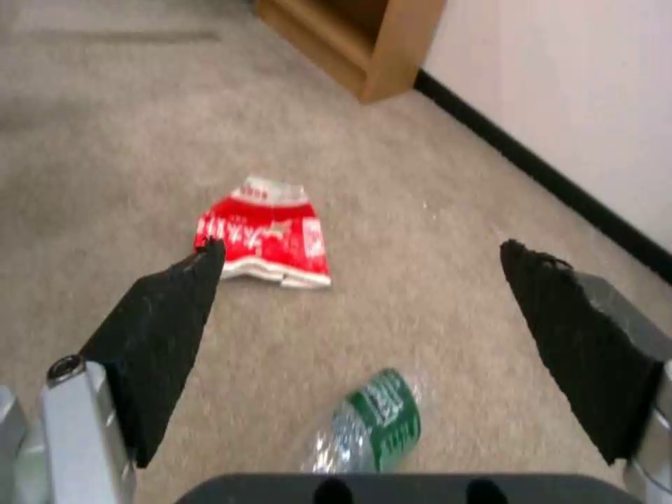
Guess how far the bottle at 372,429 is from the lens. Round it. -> Approximately 0.26 meters.
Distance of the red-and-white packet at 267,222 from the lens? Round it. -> Approximately 0.41 meters.
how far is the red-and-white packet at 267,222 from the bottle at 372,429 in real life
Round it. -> Approximately 0.23 meters.
